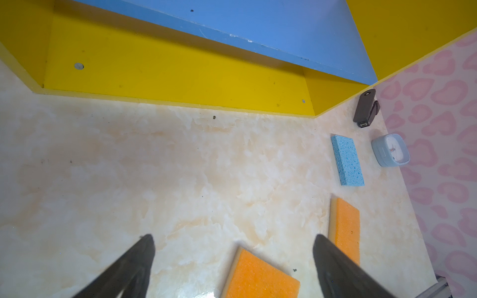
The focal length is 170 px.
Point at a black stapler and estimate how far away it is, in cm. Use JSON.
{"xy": [364, 108], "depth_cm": 51.9}
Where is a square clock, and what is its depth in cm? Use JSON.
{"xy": [391, 149], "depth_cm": 49.6}
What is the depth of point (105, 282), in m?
0.063
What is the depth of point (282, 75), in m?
0.402
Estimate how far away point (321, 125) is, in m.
0.438
